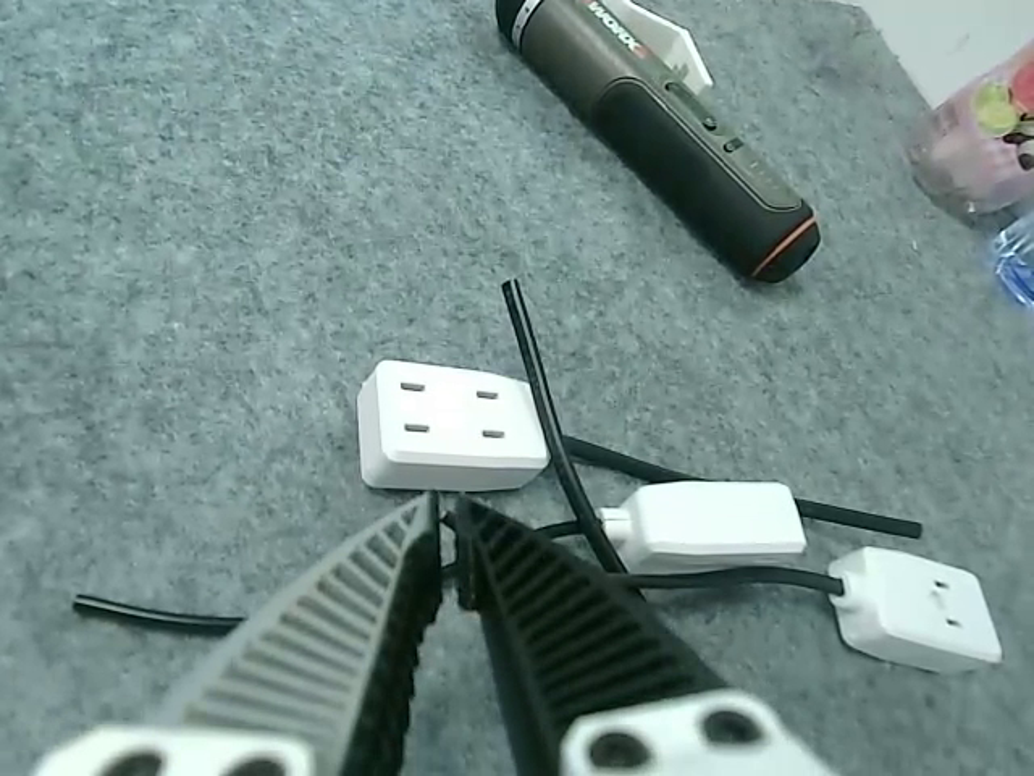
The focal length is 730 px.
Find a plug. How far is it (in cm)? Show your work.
Pixel: (910, 610)
Endpoints: (903, 663), (927, 560)
Size in pixels = √((927 − 903)² + (663 − 560)²) = 106 px
True size ≈ 3.1 cm
Depth = focal length × true size / size in pixels = 730 × 3.1 / 106 = 21.3 cm
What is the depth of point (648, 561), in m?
0.190
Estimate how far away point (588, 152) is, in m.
0.299
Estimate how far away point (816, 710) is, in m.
0.206
